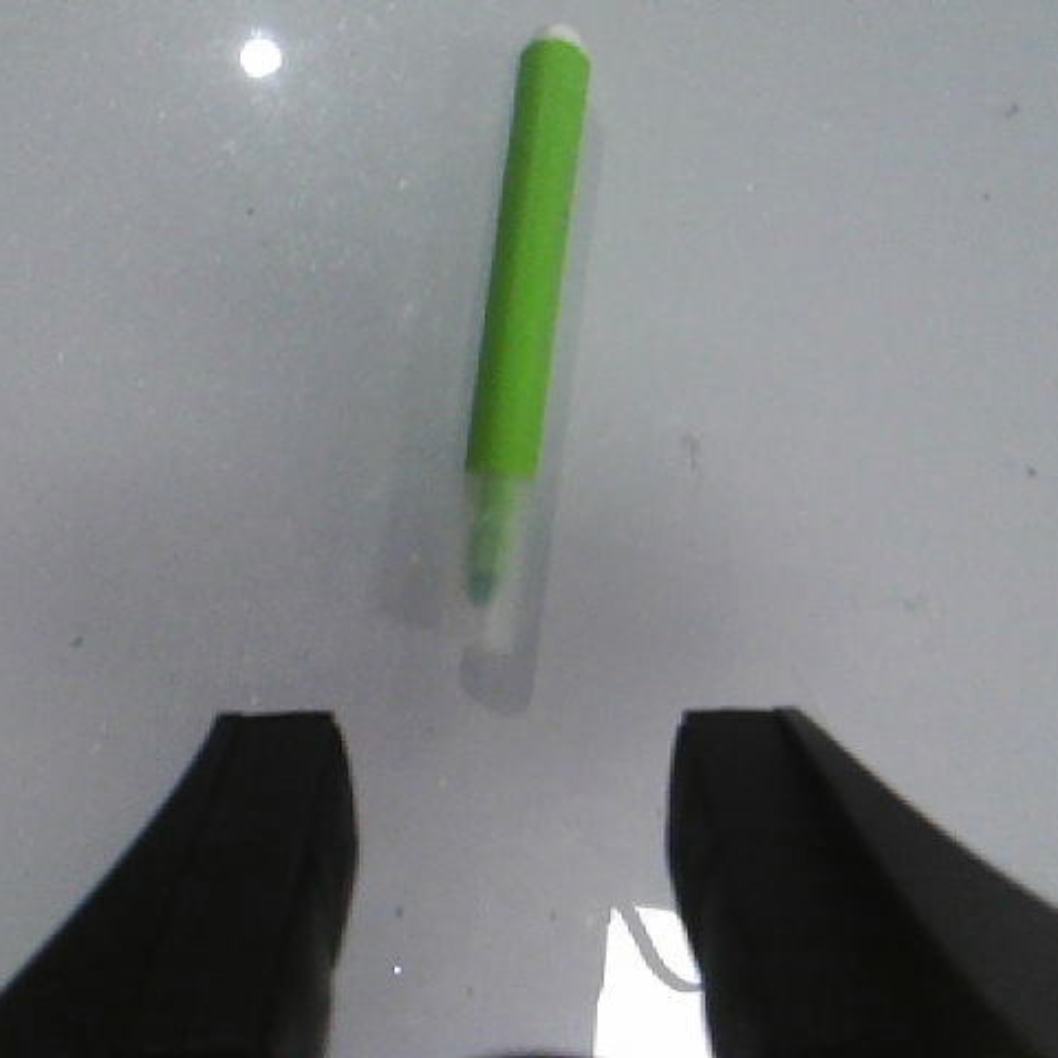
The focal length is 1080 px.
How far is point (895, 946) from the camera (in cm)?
7.7
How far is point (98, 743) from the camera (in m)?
0.234
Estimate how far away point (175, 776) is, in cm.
23.2
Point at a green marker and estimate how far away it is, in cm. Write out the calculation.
Position in the image: (552, 82)
Edges: (485, 311), (555, 321)
Size in the image = √((555 − 485)² + (321 − 311)²) = 71 px
True size ≈ 1.6 cm
Distance = focal length × true size / size in the image = 1080 × 1.6 / 71 = 24.3 cm
